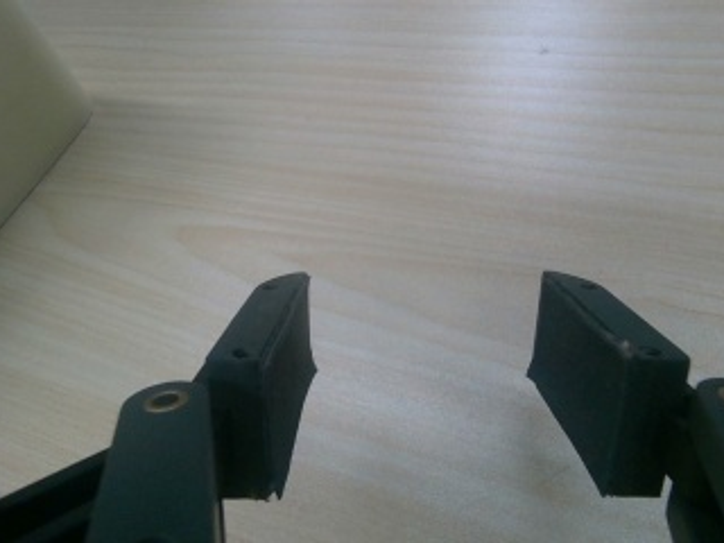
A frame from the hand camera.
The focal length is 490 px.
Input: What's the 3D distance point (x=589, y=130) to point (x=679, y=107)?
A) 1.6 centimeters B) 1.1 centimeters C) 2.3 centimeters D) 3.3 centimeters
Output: D
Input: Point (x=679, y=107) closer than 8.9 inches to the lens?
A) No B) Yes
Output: B
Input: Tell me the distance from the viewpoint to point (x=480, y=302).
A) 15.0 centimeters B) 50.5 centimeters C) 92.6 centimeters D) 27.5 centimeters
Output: A
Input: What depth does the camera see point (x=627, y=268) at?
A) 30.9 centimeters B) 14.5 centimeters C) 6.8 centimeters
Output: B
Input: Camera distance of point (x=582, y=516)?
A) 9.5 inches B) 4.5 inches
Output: B
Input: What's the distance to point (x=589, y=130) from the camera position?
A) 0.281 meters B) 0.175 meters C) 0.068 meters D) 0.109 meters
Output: B
